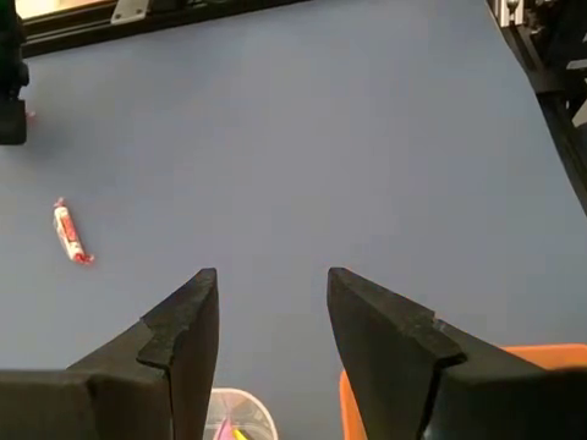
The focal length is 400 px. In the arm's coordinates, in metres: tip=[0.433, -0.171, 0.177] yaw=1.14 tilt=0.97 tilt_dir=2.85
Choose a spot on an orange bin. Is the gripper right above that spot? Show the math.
Orange bin: pixel (568, 355)
Where the gripper would land: (306, 409)
Error right in the image: about 0.123 m
Error up in the image: about 0.007 m
Image right, in the arm's axes = (cos(yaw), sin(yaw)) = (cos(1.14), sin(1.14)) = (0.418, 0.909)
Image up, in the arm's axes = (-sin(yaw), cos(yaw)) = (-0.909, 0.418)
Move = error right * image right + error up * image up = 0.123 * (0.418, 0.909) + 0.007 * (-0.909, 0.418) = (0.045, 0.115) m
New position = tip + move = (0.433, -0.171) + (0.045, 0.115) = (0.478, -0.056) m
Distance to move = sqrt(0.045^2 + 0.115^2) = 0.123 m
Lined up (within 0.02 m)? 0.123 >= 0.02, so no
